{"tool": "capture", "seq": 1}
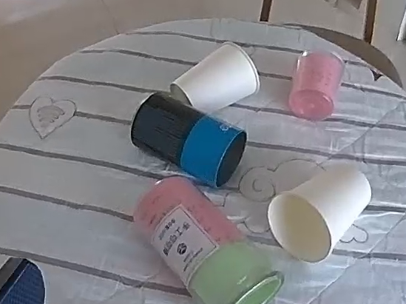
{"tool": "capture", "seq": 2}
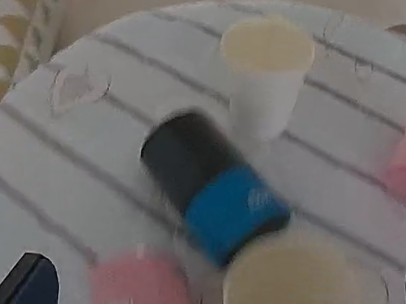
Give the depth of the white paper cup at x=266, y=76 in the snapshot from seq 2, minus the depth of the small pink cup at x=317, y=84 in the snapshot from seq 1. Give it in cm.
-19.2cm
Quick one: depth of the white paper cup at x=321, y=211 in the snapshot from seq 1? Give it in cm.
37.4cm
